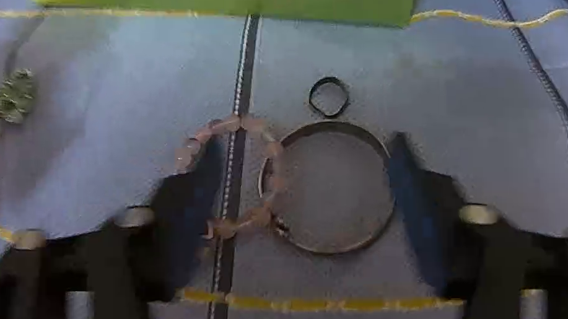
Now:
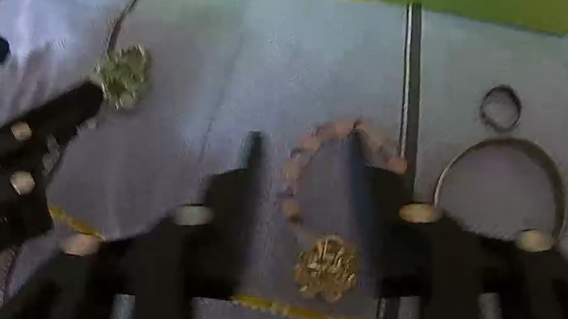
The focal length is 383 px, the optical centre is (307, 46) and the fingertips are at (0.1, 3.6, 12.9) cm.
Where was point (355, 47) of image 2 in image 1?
[200, 57]
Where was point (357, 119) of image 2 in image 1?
[214, 118]
